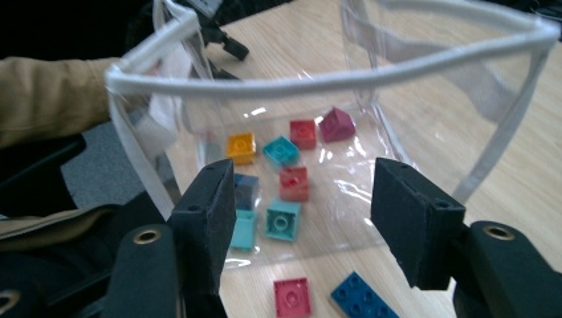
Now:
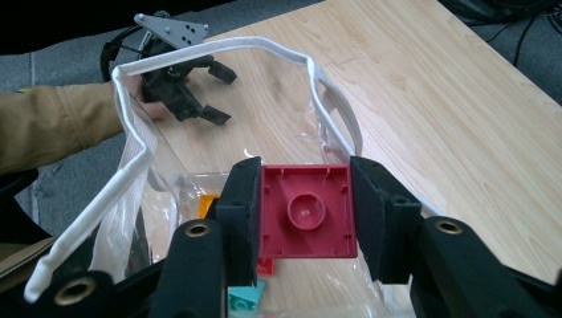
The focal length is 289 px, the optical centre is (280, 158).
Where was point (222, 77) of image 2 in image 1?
[234, 53]
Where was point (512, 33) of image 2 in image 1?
hidden
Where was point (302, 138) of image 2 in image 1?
hidden
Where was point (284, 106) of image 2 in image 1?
[296, 68]
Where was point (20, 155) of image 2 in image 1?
[51, 114]
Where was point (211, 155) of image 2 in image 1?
[232, 109]
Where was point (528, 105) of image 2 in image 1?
hidden
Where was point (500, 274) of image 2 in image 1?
on the gripper
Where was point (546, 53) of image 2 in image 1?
hidden
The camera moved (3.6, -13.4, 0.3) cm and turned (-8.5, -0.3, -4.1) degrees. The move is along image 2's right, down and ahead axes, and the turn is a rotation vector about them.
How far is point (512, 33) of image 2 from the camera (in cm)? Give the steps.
Match in image 1: hidden, so can't triangulate
Depth by eye ≈ 140.2 cm
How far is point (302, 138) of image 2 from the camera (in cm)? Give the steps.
Match in image 1: hidden, so can't triangulate
Depth by eye ≈ 41.1 cm
